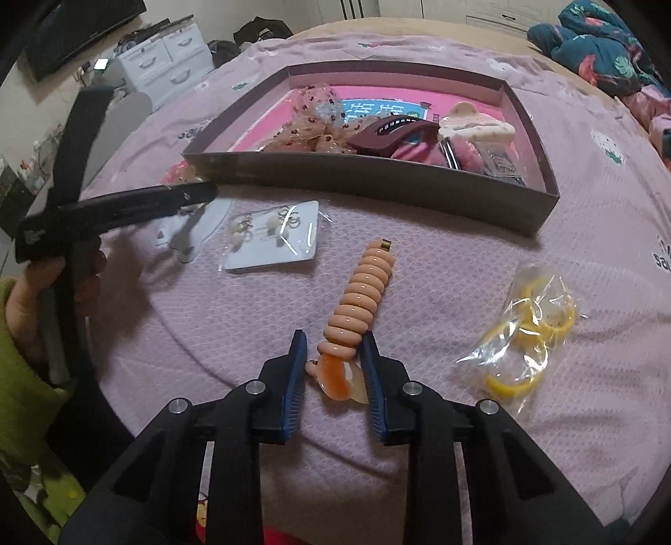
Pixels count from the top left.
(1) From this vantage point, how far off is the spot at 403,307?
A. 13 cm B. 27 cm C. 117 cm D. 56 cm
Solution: A
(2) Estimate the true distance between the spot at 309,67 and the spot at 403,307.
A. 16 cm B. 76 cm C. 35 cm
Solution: C
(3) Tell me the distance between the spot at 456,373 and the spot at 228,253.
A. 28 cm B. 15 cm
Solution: B
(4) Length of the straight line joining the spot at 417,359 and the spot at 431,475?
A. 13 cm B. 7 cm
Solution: B
